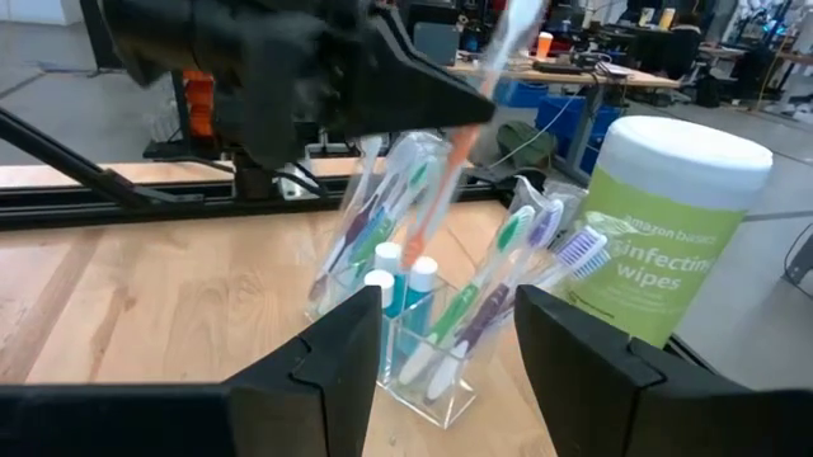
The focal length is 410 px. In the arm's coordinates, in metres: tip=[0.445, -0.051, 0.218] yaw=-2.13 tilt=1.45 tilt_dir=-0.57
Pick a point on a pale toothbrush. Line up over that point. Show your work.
Pale toothbrush: pixel (546, 224)
Going straight down, the gripper lands: below the picture
Gap right in the picture ≈ 0.070 m
Gap up in the picture ≈ 0.120 m
Picture right, in the arm's axes = (cos(yaw), sin(yaw)) = (cos(-2.13), sin(-2.13)) = (-0.531, -0.848)
Picture up, in the arm's axes = (-sin(yaw), cos(yaw)) = (0.848, -0.531)
Move = gap right * picture right + gap up * picture up = 0.070 * (-0.531, -0.848) + 0.120 * (0.848, -0.531) = (0.065, -0.123) m
Goal = tip + move = (0.445, -0.051) + (0.065, -0.123) = (0.510, -0.174) m
Distance to move = sqrt(0.065^2 + (-0.123)^2) = 0.139 m
Already lined up (within 0.02 m)? 0.139 >= 0.02, so no
